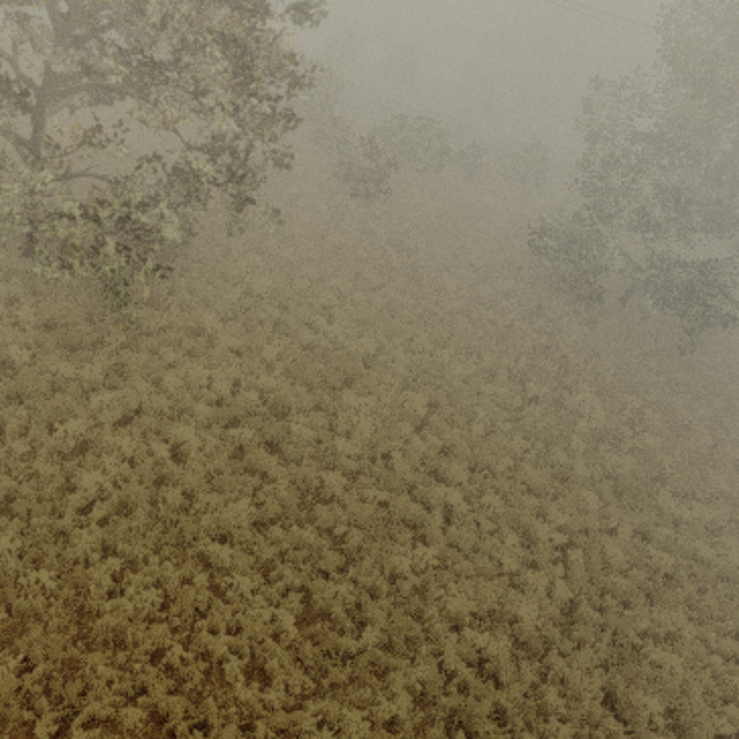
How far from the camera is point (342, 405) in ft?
57.2

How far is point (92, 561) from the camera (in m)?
11.3

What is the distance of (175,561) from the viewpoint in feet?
39.5

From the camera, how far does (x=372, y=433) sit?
54.9 ft

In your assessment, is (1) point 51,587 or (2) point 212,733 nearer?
(2) point 212,733

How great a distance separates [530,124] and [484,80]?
6139 mm

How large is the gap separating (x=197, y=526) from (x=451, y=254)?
19013 millimetres

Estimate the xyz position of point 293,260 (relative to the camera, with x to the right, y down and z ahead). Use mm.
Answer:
(-2717, -3891, 22227)

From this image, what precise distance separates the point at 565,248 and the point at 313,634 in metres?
22.3

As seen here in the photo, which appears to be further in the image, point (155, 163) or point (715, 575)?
point (715, 575)

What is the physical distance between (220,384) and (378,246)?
451 inches

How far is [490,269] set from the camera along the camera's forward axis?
28070 mm

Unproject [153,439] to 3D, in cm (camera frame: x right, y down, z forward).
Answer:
(-465, 142, 1380)

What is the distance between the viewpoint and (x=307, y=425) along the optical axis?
53.0ft

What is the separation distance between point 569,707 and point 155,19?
15.0m

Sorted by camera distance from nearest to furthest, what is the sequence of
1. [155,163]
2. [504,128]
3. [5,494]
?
[5,494] < [155,163] < [504,128]

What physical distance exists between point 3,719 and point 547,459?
45.4ft

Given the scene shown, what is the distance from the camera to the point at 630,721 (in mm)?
13453

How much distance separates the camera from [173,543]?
1224cm

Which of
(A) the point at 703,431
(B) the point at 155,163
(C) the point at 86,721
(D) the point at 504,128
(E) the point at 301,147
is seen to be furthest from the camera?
(D) the point at 504,128

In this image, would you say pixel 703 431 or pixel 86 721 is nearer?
pixel 86 721
